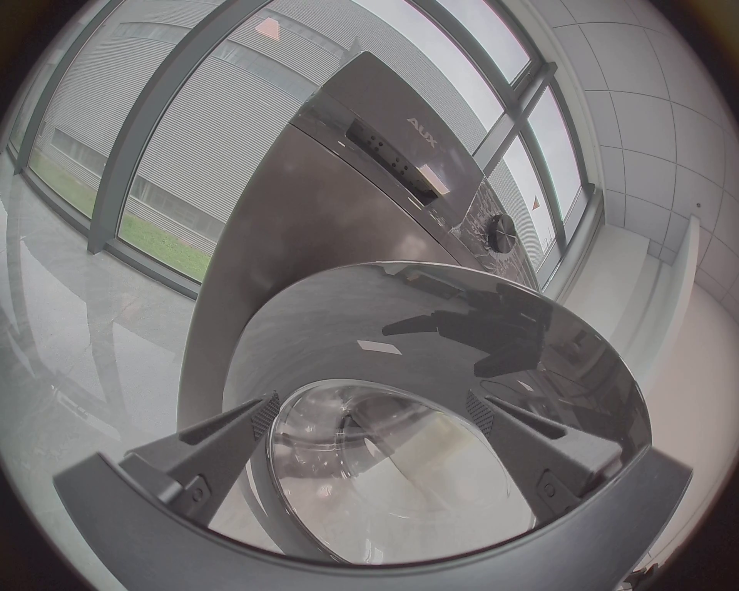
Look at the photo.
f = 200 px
Checking: how far is the surface at (457, 186) from the surface at (286, 196)? (Unit: cm)
19.2 centimetres
Checking: how far is the surface at (227, 164) from the surface at (277, 162)? (Unit: cm)
83.7 centimetres
Checking: how far is the surface at (318, 123) from the surface at (506, 254)? (Unit: cm)
32.0 centimetres
From the camera's point of view, is the surface at (318, 123) or the surface at (457, 186) farther away?
the surface at (457, 186)
